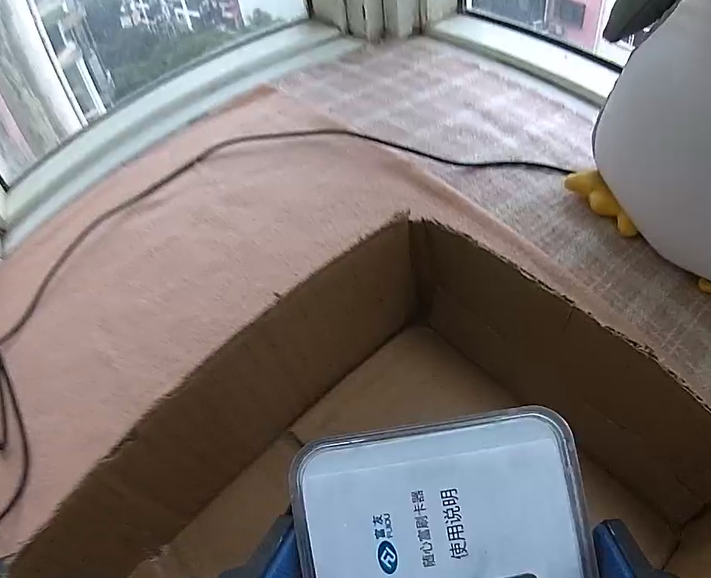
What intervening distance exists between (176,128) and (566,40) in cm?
36.2

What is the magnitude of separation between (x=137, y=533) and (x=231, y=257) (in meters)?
0.165

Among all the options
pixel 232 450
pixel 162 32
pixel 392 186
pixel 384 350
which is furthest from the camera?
pixel 162 32

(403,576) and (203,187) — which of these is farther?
(203,187)

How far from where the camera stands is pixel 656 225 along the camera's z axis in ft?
0.725

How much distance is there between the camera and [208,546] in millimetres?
175

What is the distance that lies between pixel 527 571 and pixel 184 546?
0.153 meters

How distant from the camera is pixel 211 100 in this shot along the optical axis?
430 mm

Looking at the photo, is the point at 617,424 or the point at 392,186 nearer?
the point at 617,424

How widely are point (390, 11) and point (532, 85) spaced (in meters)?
0.183

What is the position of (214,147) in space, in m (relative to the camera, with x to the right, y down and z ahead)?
(-0.117, -0.118, 0.371)

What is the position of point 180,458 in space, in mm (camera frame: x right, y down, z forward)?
(-68, 60, 166)

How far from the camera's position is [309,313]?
17.9 cm

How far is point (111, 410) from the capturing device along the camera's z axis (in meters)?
0.232

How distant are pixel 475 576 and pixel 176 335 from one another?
21.2cm

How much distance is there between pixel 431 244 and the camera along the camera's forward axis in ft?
0.620

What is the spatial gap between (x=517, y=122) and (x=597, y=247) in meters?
0.140

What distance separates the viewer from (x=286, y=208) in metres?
0.302

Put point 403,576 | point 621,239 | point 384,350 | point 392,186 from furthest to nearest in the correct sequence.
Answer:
point 392,186
point 621,239
point 384,350
point 403,576

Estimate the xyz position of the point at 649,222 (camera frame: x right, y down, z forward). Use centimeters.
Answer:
(15.4, -4.3, 22.4)

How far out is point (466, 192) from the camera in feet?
0.953

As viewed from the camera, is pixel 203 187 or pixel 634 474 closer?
pixel 634 474

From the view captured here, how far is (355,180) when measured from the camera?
1.013ft
